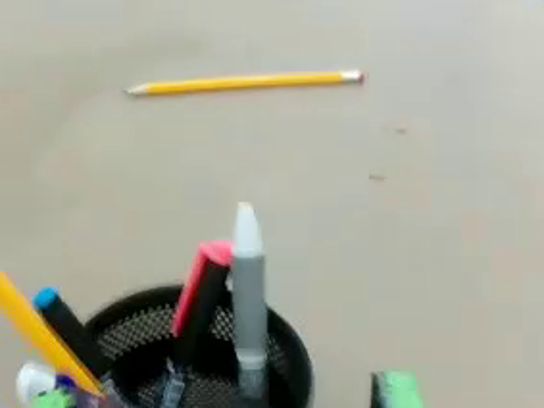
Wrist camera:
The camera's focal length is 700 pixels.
- For this image, determine the depth of the spot at [420, 266]. In cm, please.
= 38.9
- In this picture, how far from the camera is the spot at [181, 303] in cm?
= 23.7
- what is distance of the spot at [206, 20] to the camera
In cm, please.
= 60.9
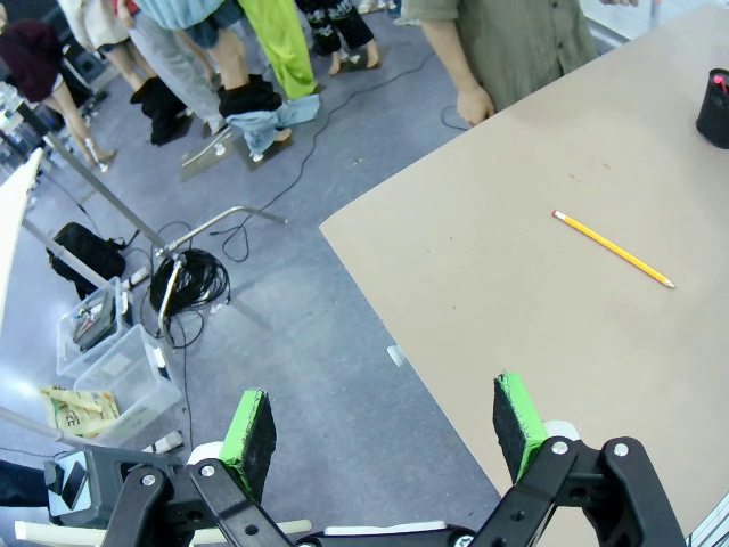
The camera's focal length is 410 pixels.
- For this image, determine the depth of the spot at [491, 449]. In cm, please.
= 37.4
- In this picture, how far from the camera is the spot at [598, 26] in cm?
= 200.5
- what is distance of the spot at [280, 192] to the camera
In cm, please.
= 200.6
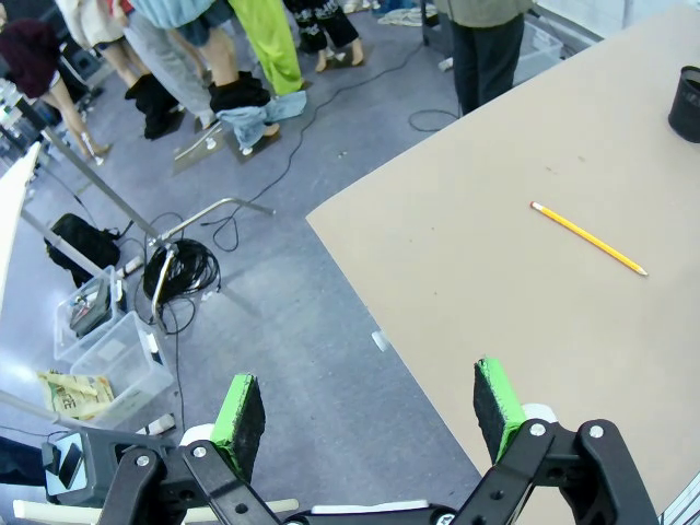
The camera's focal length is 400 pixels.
- For this image, determine the depth of the spot at [60, 203]. In cm, please.
= 284.3
- In this picture, how far from the camera is the spot at [270, 501] in cm?
= 122.1
- what is distance of the spot at [466, 399] to the camera
In cm, please.
= 39.2
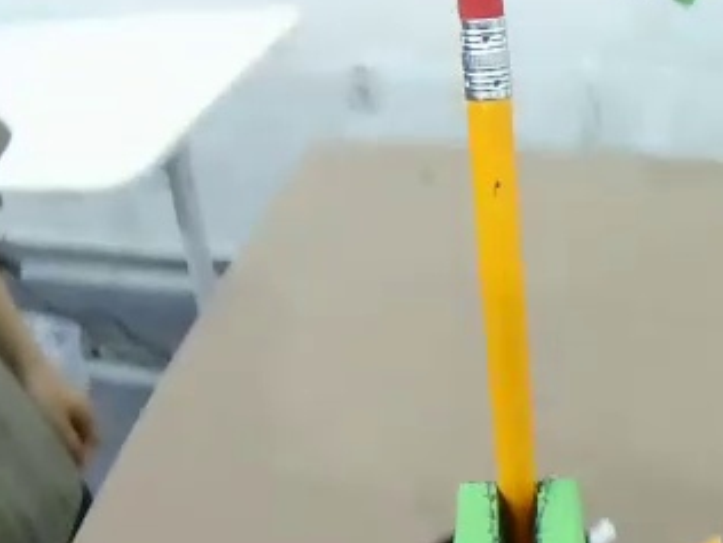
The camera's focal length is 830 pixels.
- For this image, determine the depth of the spot at [197, 106]. In cm, please.
= 99.6
- In this picture, how far from the camera is the spot at [561, 95] in cm?
= 166.4
- what is distance of the spot at [463, 340] to the camera
In cm, please.
= 59.1
